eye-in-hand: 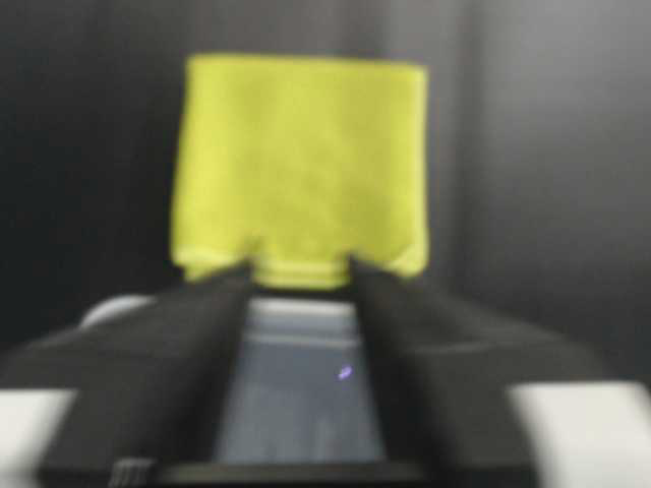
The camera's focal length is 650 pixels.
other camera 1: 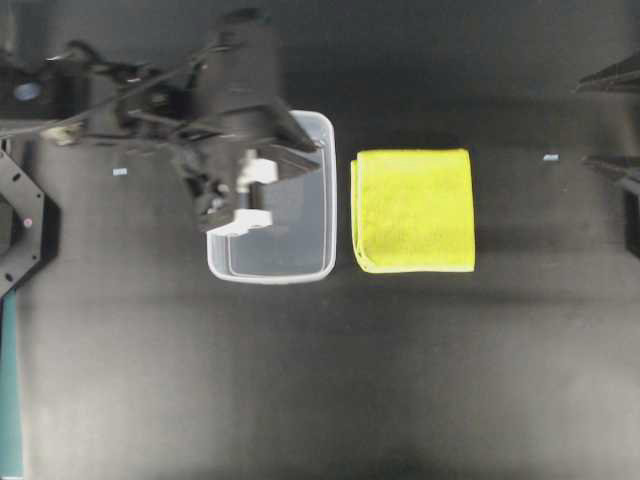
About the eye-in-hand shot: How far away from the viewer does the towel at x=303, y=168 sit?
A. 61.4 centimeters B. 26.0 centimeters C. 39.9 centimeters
C. 39.9 centimeters
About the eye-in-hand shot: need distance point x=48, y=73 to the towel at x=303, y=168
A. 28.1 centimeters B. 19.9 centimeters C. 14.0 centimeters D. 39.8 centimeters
B. 19.9 centimeters
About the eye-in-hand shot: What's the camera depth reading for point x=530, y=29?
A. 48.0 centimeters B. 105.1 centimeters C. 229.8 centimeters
A. 48.0 centimeters
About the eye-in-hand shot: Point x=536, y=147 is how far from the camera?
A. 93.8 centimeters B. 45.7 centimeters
B. 45.7 centimeters
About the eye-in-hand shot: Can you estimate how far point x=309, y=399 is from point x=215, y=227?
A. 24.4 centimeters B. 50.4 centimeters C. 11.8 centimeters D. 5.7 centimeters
C. 11.8 centimeters
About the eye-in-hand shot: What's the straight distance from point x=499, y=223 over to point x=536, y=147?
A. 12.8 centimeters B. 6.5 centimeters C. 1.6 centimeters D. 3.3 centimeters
B. 6.5 centimeters
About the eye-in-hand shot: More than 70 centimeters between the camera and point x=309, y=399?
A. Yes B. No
B. No
